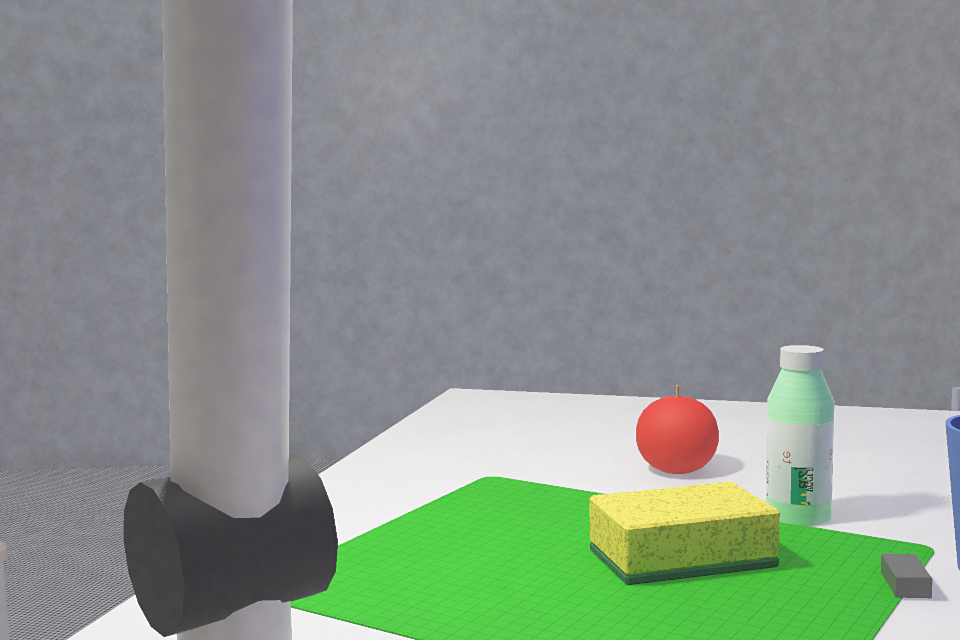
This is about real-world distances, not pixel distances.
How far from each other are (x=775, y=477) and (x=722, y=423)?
11.78 inches

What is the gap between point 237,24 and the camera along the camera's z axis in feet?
1.469

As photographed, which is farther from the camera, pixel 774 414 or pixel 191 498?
pixel 774 414

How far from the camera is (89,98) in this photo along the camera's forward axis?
13.188ft

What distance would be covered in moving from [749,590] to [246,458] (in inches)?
14.64

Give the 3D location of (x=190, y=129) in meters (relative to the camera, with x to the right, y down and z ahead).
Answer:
(-0.112, -0.074, 0.458)

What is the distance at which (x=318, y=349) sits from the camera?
4.196 metres

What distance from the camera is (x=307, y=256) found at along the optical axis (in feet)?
13.594

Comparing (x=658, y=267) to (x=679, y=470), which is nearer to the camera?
(x=679, y=470)

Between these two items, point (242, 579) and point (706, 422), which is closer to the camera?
point (242, 579)

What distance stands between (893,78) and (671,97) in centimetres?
79.2

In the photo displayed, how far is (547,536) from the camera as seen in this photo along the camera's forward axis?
0.836 meters

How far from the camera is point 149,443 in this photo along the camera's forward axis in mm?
4213

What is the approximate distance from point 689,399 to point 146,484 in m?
0.574

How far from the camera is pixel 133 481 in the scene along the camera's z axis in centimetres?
403.7

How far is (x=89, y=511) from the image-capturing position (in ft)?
12.198

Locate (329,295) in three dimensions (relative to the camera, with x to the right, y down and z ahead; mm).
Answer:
(-531, -86, 4169)
